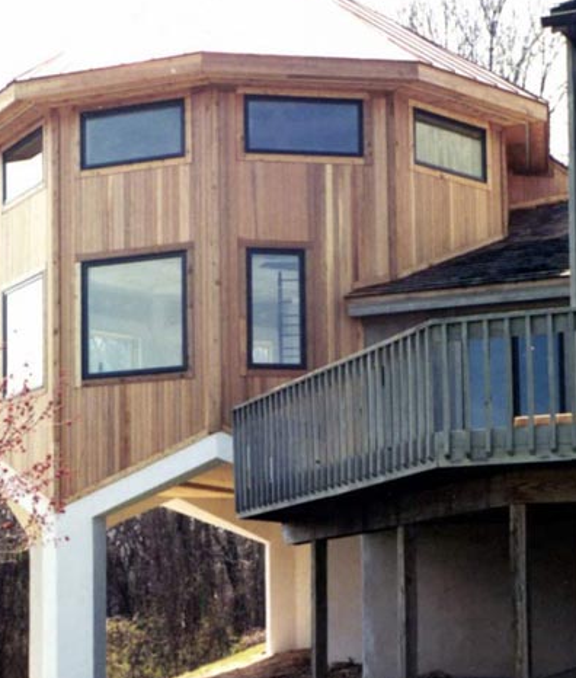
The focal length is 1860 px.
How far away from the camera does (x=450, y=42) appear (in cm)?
3656

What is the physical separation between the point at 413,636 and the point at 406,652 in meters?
0.16

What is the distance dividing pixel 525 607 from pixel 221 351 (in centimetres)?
781

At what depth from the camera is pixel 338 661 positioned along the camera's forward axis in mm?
24343

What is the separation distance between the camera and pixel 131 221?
22961 millimetres

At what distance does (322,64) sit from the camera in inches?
887

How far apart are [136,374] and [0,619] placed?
1191cm

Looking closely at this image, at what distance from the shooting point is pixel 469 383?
14929 millimetres

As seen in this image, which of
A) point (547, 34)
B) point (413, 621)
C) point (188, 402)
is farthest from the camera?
point (547, 34)

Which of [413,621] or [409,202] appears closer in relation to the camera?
[413,621]

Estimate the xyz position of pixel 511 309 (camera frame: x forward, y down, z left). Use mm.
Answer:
(22014, -353, -2646)

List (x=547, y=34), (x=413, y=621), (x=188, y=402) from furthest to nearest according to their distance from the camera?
(x=547, y=34) → (x=188, y=402) → (x=413, y=621)

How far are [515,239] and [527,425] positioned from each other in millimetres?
9778

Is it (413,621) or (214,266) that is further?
(214,266)

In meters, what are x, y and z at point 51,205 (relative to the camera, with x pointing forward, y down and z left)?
(23.46, -1.68, 2.98)

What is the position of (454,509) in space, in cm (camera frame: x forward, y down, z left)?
(1633, 150, -146)

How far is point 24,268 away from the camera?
80.3 ft

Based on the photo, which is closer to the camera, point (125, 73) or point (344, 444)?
point (344, 444)

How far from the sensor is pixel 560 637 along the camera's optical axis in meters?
20.8

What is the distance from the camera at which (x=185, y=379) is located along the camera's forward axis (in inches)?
882

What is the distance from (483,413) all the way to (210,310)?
6.95 m

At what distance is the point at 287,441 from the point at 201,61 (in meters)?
5.46

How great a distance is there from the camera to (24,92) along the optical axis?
76.1 ft
